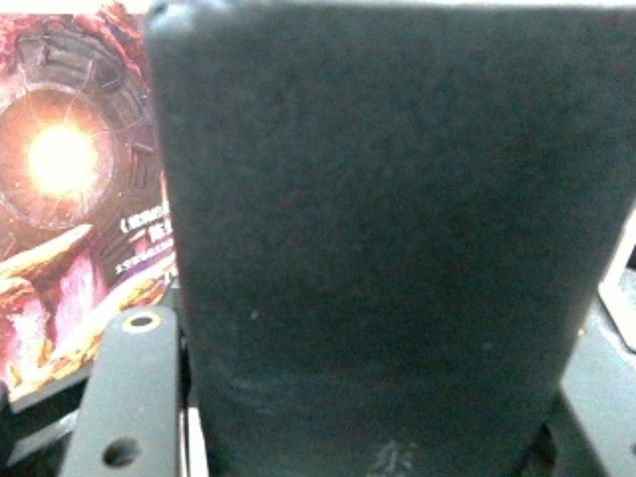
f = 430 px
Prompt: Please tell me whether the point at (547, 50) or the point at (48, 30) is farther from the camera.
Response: point at (48, 30)

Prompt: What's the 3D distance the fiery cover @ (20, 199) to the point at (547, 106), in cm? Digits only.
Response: 15.7

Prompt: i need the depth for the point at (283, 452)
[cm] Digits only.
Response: 6.2

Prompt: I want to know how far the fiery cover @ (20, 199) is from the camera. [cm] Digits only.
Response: 14.0

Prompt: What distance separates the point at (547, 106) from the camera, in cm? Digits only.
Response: 4.3

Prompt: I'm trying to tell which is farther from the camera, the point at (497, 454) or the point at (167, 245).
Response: point at (167, 245)

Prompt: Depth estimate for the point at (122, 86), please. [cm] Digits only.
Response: 17.3

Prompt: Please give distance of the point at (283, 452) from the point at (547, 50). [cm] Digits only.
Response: 5.9

